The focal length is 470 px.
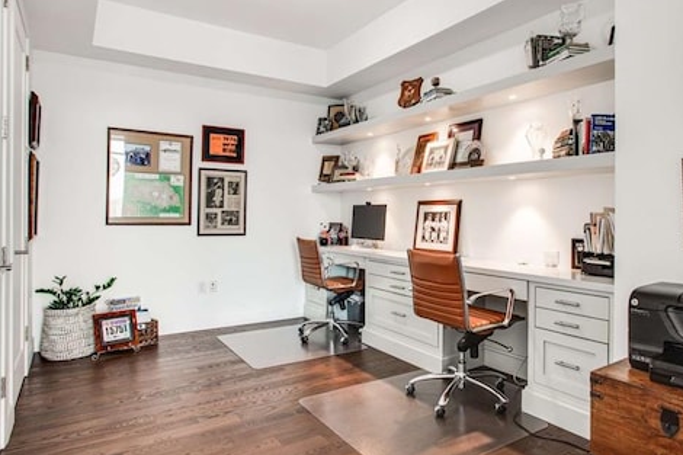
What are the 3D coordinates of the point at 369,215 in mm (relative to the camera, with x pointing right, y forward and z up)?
(310, 4953, 119)

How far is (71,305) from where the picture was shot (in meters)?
4.09

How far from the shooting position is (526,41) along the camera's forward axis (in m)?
3.04

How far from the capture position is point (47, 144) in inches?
168

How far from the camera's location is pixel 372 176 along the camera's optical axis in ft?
16.5

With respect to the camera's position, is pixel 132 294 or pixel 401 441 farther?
pixel 132 294

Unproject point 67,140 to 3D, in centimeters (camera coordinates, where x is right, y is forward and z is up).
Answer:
(-234, 434, 75)

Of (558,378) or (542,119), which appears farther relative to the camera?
(542,119)

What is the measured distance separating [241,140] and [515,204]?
2922 mm

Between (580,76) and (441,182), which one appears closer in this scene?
(580,76)

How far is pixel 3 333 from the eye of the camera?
2.48 metres

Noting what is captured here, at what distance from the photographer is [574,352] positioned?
2.48m

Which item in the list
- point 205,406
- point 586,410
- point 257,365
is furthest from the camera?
point 257,365

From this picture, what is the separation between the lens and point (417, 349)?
362cm

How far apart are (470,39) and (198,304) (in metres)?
3.51

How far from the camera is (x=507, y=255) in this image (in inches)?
137

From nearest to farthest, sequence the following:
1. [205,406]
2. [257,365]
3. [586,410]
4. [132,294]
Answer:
[586,410], [205,406], [257,365], [132,294]

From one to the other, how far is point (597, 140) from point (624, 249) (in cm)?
74

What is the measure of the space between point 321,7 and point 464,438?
3379mm

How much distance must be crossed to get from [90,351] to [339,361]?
205 centimetres

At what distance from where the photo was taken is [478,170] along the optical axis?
3.36m

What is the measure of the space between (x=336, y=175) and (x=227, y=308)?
6.00 feet

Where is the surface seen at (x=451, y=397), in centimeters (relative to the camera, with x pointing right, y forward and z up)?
(71, 298, -110)
